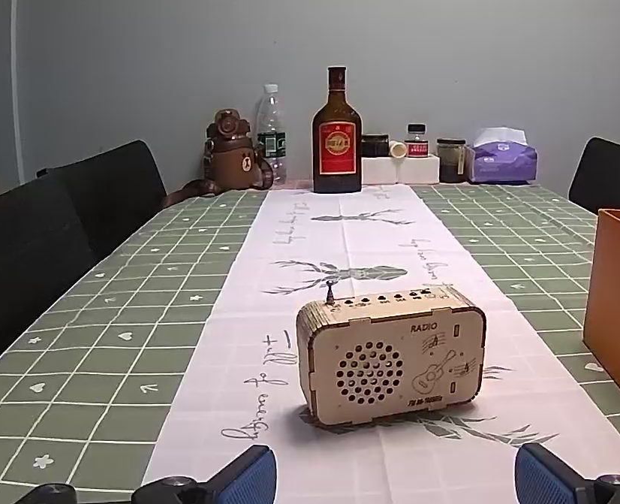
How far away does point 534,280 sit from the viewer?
591mm

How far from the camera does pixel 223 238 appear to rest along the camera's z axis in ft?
2.676

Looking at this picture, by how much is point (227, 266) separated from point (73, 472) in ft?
1.293

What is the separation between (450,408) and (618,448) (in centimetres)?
11.4

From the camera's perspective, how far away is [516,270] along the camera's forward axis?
62.5 centimetres

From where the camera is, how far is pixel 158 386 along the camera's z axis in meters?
0.402

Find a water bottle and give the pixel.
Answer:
[269, 128]

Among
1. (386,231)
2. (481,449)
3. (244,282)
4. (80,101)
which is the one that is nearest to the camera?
(481,449)

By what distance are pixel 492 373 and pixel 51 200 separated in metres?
0.585

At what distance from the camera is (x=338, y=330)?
32.1 centimetres

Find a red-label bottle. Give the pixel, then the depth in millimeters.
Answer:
(336, 143), 1093 millimeters

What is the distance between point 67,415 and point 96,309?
0.210 m

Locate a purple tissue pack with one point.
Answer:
(502, 161)

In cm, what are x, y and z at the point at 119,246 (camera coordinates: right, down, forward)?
(-28.7, -1.3, 81.2)

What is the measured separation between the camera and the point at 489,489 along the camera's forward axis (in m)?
0.272

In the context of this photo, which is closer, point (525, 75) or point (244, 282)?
point (244, 282)

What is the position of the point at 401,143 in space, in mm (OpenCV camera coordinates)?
(198, -245, 1227)

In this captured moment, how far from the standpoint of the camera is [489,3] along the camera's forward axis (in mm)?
1171

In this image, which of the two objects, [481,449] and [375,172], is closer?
[481,449]

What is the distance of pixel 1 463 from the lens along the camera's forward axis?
30.8cm

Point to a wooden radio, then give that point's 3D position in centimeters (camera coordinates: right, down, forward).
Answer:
[389,366], at (4.8, 6.9, 33.4)
